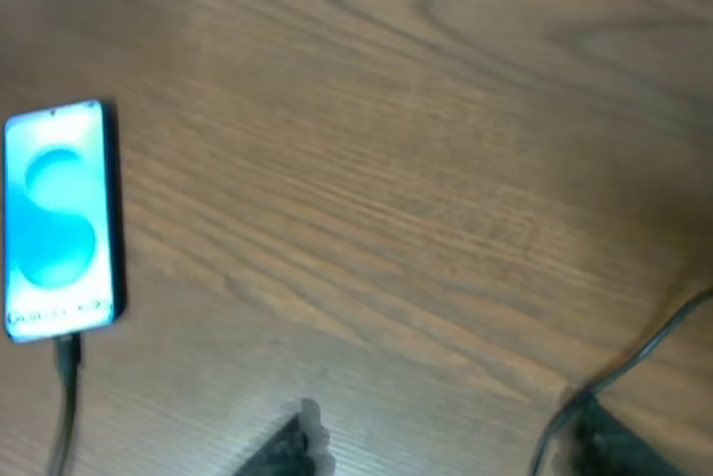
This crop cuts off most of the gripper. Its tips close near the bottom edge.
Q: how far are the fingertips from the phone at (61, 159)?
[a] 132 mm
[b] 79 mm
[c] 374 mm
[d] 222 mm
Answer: [c] 374 mm
